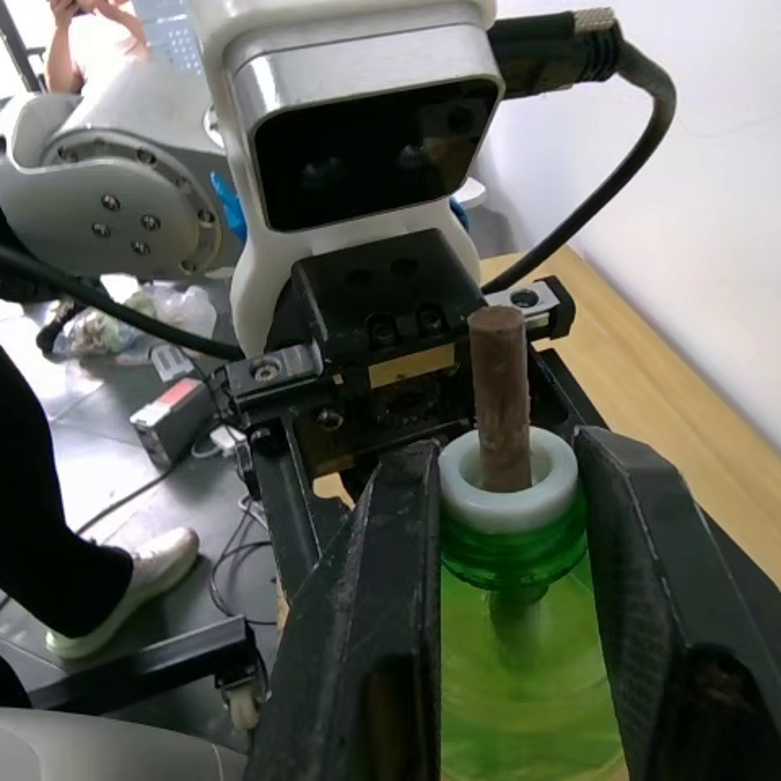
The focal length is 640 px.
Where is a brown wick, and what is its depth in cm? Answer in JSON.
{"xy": [500, 392], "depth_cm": 8.9}
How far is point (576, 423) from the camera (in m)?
0.143
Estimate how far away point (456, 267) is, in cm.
14.4
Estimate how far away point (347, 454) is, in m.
0.143
